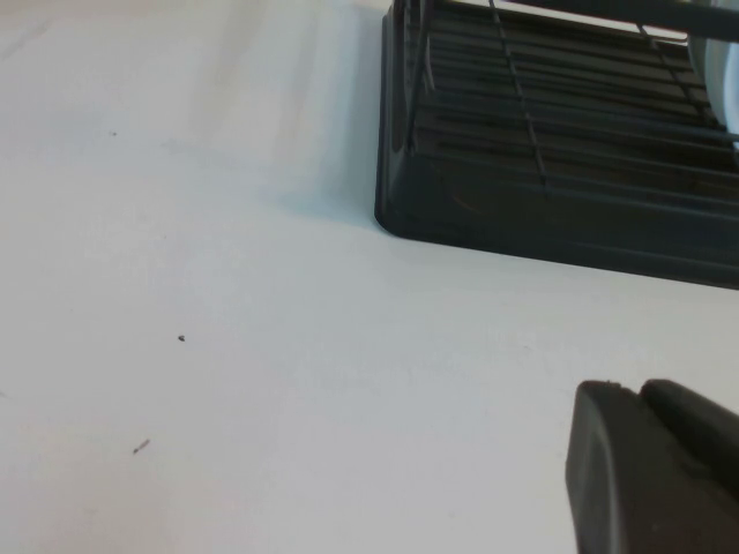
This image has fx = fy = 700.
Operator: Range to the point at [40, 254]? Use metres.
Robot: It's 0.366 metres away.
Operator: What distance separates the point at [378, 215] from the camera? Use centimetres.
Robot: About 40.9 centimetres.
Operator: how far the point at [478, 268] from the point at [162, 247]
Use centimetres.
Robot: About 17.0 centimetres apart.
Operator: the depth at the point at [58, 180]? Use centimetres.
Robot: About 41.7 centimetres from the camera.
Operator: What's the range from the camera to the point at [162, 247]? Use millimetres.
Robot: Approximately 375 millimetres.
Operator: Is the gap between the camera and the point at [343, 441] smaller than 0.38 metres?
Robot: yep
